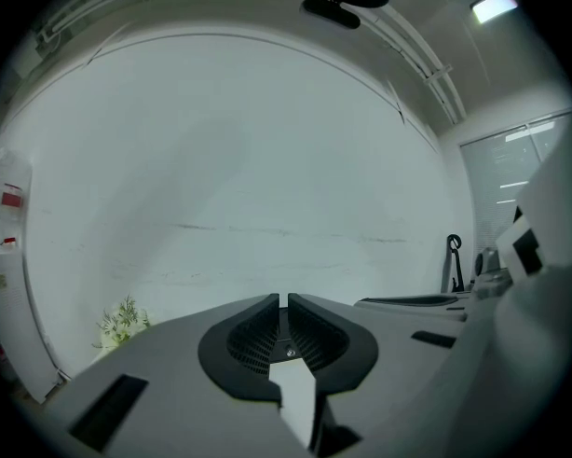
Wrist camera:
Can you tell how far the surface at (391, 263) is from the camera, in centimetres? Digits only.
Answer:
58.0
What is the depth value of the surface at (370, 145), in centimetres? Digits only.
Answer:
55.7
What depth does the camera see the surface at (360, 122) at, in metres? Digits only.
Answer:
0.551
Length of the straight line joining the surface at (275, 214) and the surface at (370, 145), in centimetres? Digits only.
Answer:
58.1
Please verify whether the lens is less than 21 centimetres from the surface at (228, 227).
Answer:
No.
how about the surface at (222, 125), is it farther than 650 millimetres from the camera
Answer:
No.
